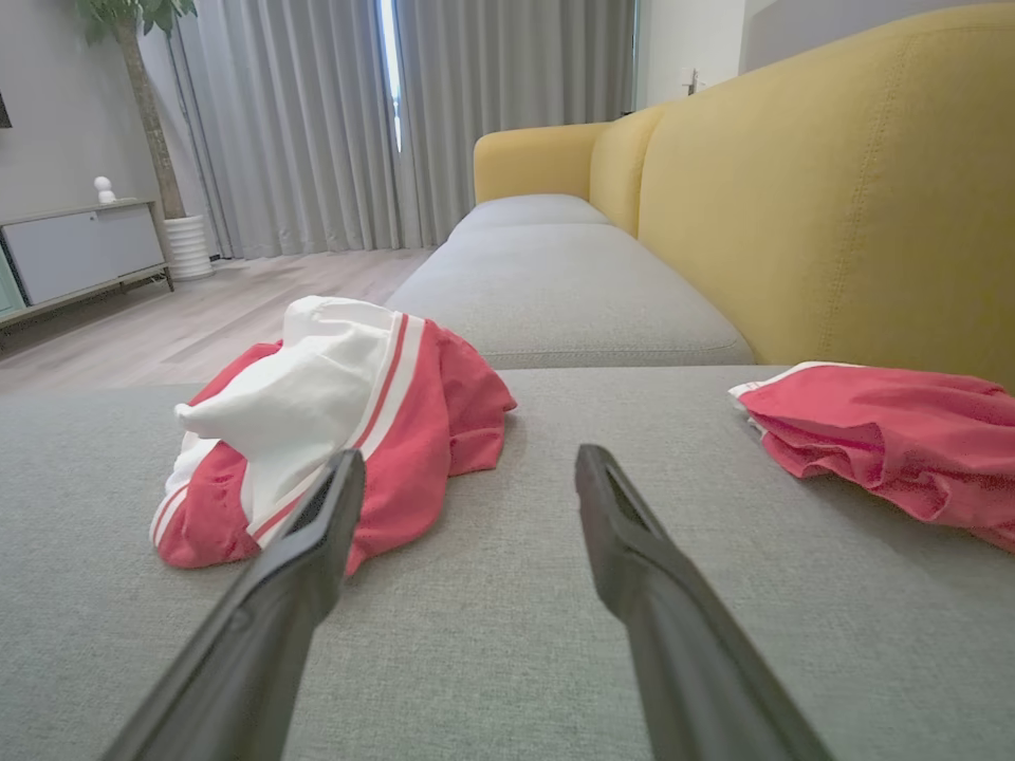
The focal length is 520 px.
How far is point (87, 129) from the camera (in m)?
2.696
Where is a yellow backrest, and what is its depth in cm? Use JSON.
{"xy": [891, 183], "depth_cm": 48.7}
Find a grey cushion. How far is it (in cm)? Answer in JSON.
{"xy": [558, 294], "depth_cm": 74.7}
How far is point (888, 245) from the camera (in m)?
0.509
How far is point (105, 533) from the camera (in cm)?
29.2
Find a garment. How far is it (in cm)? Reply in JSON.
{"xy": [370, 382], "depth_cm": 26.9}
